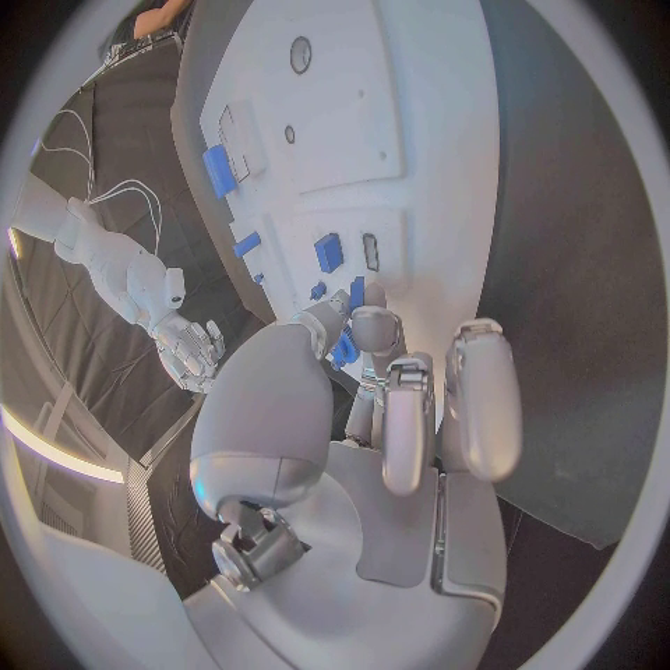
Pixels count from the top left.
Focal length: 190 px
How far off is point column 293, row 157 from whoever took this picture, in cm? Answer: 12.4cm.
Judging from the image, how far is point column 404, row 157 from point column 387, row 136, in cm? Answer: 1.3cm.
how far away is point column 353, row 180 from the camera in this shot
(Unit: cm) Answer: 10.4cm.
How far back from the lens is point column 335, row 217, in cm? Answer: 13.5cm.
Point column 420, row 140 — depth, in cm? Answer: 7.1cm.
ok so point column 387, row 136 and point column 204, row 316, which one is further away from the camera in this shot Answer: Point column 204, row 316.
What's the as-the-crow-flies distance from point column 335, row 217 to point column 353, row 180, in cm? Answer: 3.3cm.
